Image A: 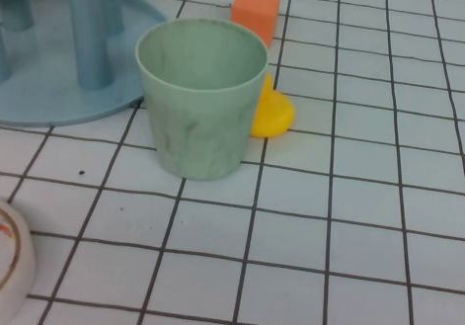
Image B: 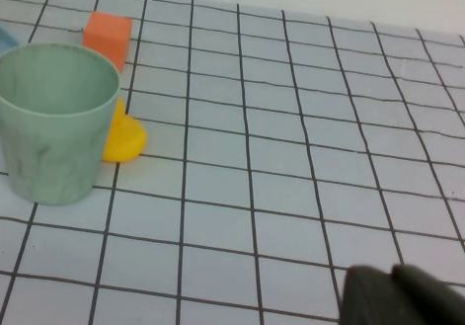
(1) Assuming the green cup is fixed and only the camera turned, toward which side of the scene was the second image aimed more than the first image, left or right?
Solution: Right
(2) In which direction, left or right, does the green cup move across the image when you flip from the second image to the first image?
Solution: Right
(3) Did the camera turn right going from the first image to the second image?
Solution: Yes
